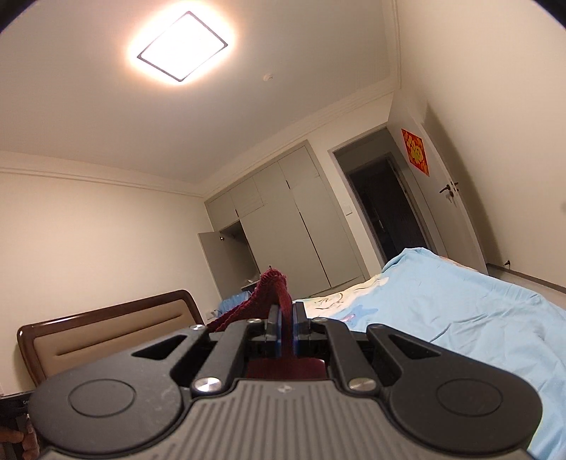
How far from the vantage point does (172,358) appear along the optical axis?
6.4cm

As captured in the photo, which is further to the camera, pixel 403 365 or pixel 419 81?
pixel 419 81

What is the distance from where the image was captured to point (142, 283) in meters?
2.33

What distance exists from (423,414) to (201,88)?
2542 millimetres

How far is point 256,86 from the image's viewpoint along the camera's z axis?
2.24 m

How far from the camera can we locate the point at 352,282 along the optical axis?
10.015 ft

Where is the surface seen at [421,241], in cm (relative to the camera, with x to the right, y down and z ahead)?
(225.2, -4.8, 395.9)

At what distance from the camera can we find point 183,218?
3284 millimetres

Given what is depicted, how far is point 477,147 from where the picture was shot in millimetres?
1619

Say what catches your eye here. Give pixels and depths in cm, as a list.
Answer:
- light blue printed bedcover [460, 311]: 51.3 cm
- padded headboard [106, 332]: 157.9 cm

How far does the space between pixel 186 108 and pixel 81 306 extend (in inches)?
80.31

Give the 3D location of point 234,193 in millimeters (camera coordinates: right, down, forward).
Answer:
(-730, -730, 3636)

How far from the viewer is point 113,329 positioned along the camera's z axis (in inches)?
64.95

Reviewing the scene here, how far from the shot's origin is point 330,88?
8.601 ft

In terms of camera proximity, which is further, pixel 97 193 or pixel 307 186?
pixel 307 186

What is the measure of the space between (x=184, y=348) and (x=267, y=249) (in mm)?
3382

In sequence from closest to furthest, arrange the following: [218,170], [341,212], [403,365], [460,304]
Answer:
1. [403,365]
2. [460,304]
3. [341,212]
4. [218,170]

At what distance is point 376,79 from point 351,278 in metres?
2.49
